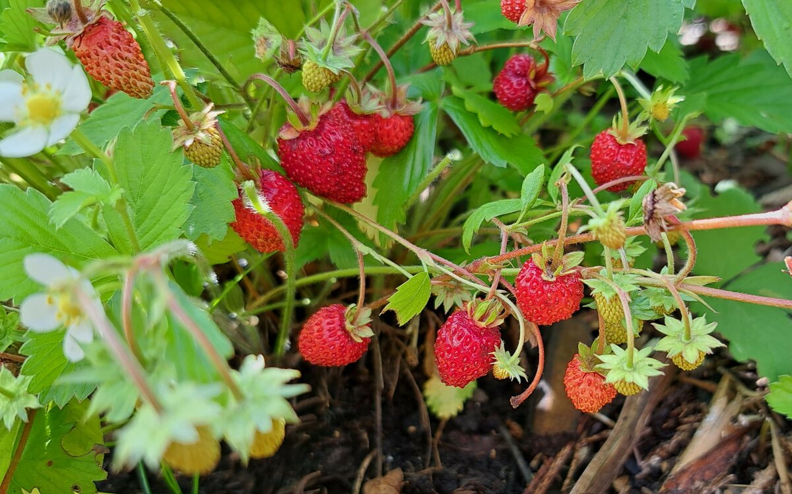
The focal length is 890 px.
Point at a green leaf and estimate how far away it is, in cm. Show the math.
Position in the image: (406, 169)
Opposite edges: (381, 222), (435, 104)
Apparent size = √((435 - 381)² + (222 - 104)²) = 130 px
Physical size ≈ 2.6 cm
Distance from the camera = focal length · physical size / apparent size = 890 · 2.6 / 130 = 17.8 cm
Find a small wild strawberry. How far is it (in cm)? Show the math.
Position in the image: (325, 156)
Opposite edges: (292, 119), (361, 199)
Apparent size = √((361 - 292)² + (199 - 119)²) = 106 px
Physical size ≈ 1.9 cm
Distance from the camera = focal length · physical size / apparent size = 890 · 1.9 / 106 = 16.0 cm
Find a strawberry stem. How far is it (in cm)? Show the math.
Position in the image: (387, 67)
Opposite edges: (367, 31), (397, 102)
Apparent size = √((397 - 367)² + (102 - 31)²) = 77 px
Physical size ≈ 1.4 cm
Distance from the camera = focal length · physical size / apparent size = 890 · 1.4 / 77 = 16.2 cm
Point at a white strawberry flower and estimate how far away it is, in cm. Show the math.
Position in the image: (59, 303)
Opposite edges: (37, 253), (82, 359)
Apparent size = √((82 - 37)² + (359 - 253)²) = 115 px
Physical size ≈ 1.4 cm
Distance from the camera = focal length · physical size / apparent size = 890 · 1.4 / 115 = 10.8 cm
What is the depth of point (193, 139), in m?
0.147
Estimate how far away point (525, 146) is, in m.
0.181
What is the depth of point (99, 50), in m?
0.145
